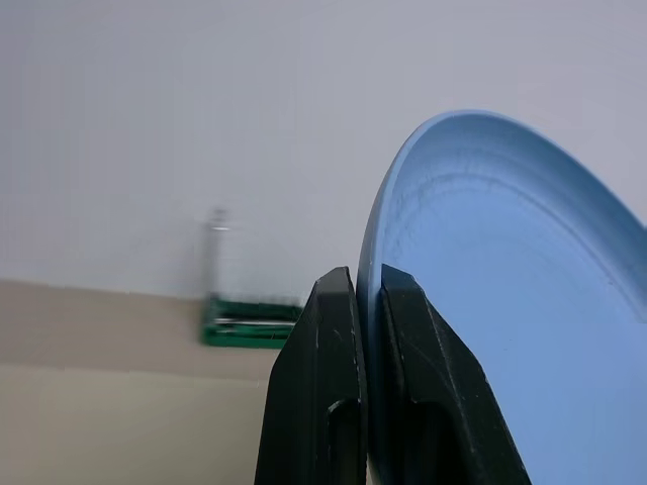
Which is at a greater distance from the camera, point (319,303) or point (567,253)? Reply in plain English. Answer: Point (567,253), I'd say.
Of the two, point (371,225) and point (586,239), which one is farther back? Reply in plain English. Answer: Farther: point (586,239)
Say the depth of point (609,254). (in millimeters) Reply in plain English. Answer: 203 millimetres from the camera.
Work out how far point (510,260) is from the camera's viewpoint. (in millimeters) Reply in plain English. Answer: The depth is 170 millimetres.
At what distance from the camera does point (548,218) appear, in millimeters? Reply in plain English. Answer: That's 193 millimetres.
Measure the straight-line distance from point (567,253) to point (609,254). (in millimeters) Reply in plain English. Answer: roughly 28 millimetres
